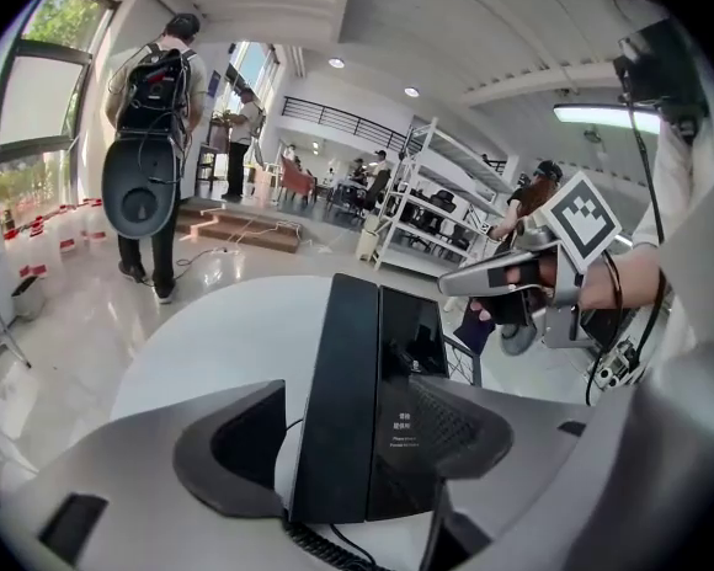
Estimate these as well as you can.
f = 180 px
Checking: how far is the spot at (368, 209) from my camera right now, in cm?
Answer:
Roughly 347.7 cm.
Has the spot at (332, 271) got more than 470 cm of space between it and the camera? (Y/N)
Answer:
N
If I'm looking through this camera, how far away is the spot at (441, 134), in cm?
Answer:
About 173.7 cm from the camera.
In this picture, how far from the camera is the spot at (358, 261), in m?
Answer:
It's 2.577 m away.
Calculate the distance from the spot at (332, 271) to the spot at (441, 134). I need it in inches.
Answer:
I'd say 80.9 in.
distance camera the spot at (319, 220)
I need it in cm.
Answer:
Its depth is about 266.5 cm.
